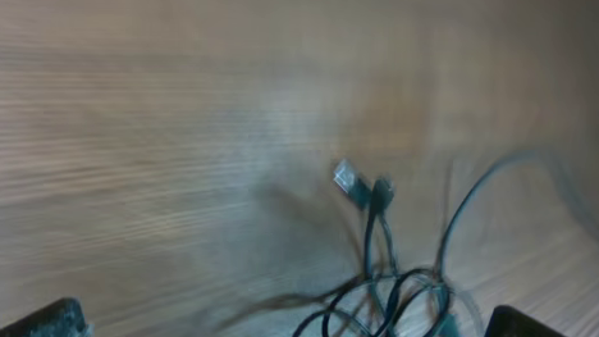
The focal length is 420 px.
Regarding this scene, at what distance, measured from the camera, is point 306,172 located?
0.247 metres

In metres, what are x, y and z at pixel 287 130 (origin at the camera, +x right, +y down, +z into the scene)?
(-0.007, -0.022, 0.240)

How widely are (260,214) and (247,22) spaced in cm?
10.5

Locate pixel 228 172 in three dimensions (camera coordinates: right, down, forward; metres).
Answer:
(-0.037, 0.002, 0.215)

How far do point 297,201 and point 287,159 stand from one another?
0.083 ft

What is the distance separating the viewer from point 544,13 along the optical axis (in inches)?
18.43

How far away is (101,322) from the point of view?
0.174m

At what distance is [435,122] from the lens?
33.0 cm

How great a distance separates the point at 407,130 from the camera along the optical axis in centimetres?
30.8

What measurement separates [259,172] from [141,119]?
68 millimetres

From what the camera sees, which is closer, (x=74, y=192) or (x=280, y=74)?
(x=74, y=192)

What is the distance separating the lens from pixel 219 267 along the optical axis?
20.9 centimetres

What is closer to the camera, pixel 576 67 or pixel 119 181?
pixel 119 181

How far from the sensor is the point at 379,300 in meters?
0.281

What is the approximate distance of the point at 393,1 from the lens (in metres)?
0.305

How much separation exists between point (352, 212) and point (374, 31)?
126 millimetres

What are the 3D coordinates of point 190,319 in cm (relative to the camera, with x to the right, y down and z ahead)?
(-5.3, 7.3, 19.8)

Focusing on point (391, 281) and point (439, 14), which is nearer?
point (391, 281)

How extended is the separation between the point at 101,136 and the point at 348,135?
0.491ft

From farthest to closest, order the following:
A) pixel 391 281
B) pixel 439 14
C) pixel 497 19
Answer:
pixel 497 19
pixel 439 14
pixel 391 281

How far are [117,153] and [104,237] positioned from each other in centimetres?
3.7

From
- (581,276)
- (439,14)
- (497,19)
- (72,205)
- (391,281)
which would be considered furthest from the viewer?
(581,276)

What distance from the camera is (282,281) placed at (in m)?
0.232
